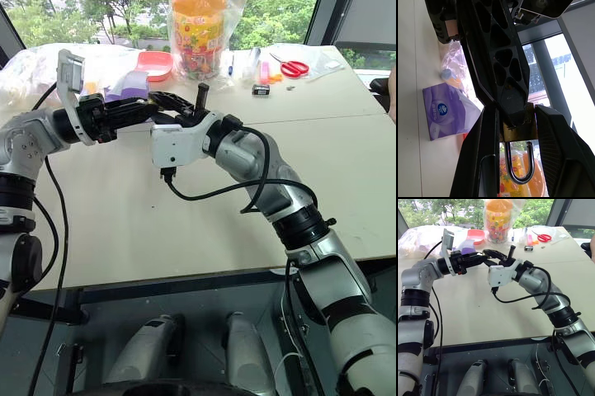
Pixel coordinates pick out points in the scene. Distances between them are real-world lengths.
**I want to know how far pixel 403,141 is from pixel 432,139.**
8.0cm.

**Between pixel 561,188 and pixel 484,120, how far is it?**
4.1cm.

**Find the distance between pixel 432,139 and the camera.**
33.4cm.

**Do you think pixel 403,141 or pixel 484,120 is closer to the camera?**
Pixel 484,120.

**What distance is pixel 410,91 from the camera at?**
30.8cm.

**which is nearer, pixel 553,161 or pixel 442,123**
Pixel 553,161.

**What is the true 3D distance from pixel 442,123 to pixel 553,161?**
30.5cm.

